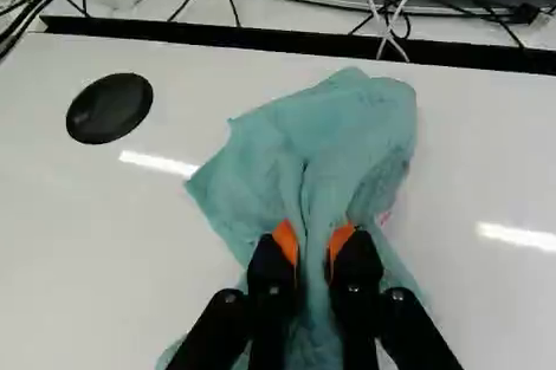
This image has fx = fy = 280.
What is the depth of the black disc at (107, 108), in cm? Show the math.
Actual size ≈ 9.0 cm
Endpoints: (70, 134), (148, 82)
Size in pixels = sqrt((148 - 70)^2 + (134 - 82)^2) = 94 px
Distance = focal length * actual size / size in pixels = 280 * 9.0 / 94 = 26.8 cm
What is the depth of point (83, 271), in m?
0.216
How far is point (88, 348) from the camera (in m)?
0.192
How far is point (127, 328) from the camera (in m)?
0.196
